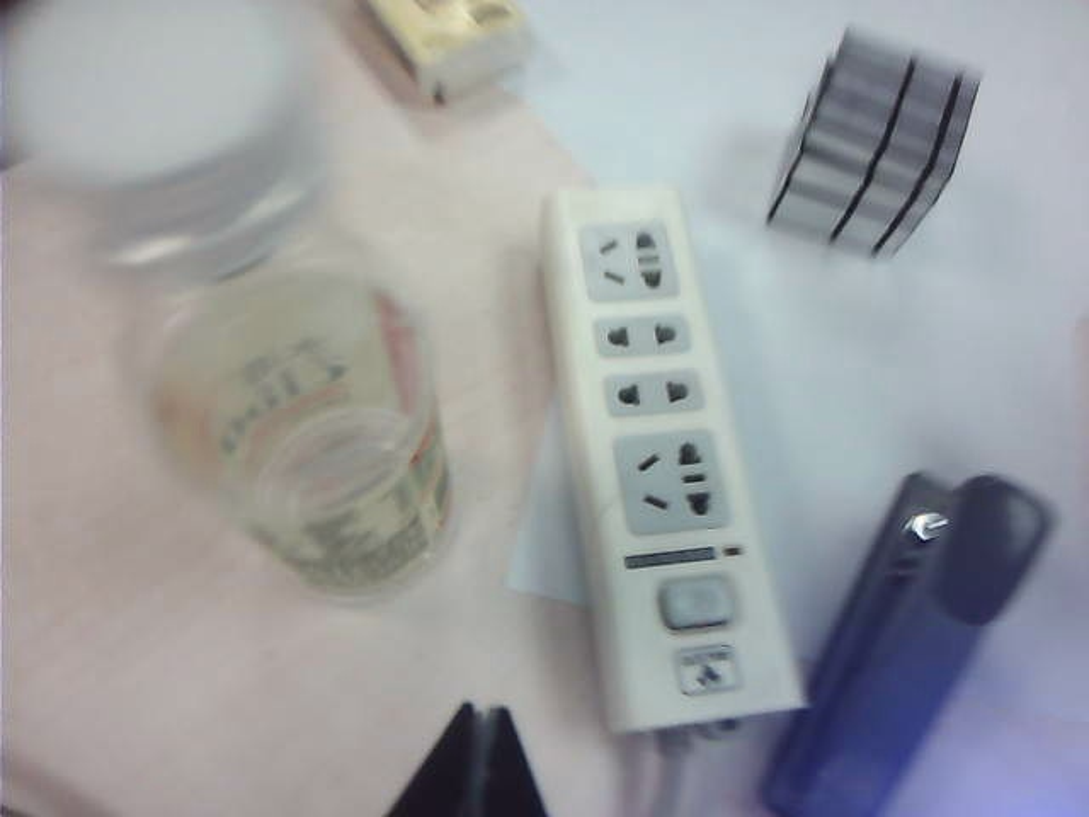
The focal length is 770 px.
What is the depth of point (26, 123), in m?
0.092
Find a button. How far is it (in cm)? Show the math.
Location: (693, 603)
Edges: (661, 606), (730, 598)
Size in the image = sqrt((730 - 661)^2 + (606 - 598)^2) = 69 px
Physical size ≈ 2.2 cm
Depth = focal length * physical size / size in the image = 770 * 2.2 / 69 = 24.6 cm
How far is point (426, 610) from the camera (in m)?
0.267
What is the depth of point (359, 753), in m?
0.248
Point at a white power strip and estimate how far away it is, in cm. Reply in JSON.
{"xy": [693, 647], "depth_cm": 23.3}
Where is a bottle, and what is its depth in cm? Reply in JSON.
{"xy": [281, 366], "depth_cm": 13.4}
